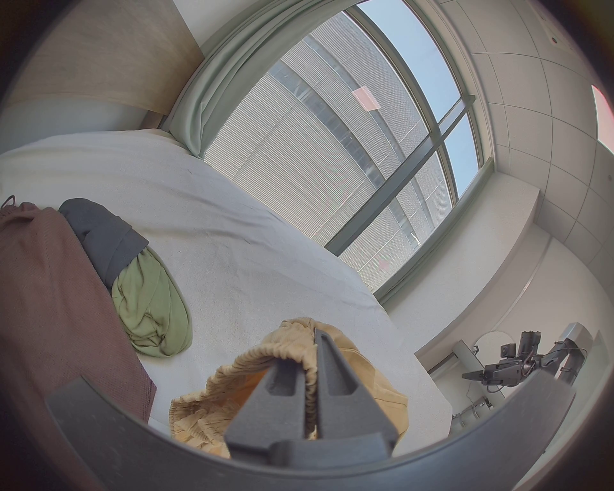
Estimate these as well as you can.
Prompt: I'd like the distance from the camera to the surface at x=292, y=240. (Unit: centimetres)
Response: About 89.5 centimetres.

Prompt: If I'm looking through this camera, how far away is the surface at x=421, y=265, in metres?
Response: It's 1.783 metres away.

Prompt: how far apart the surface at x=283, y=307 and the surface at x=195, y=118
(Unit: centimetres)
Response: About 99.8 centimetres apart.

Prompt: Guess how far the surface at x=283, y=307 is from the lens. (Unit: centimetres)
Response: Somewhere near 39.5 centimetres.

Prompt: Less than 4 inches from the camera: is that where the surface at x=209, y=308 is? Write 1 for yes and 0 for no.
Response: 0

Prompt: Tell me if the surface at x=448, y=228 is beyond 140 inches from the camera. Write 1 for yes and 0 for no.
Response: 0

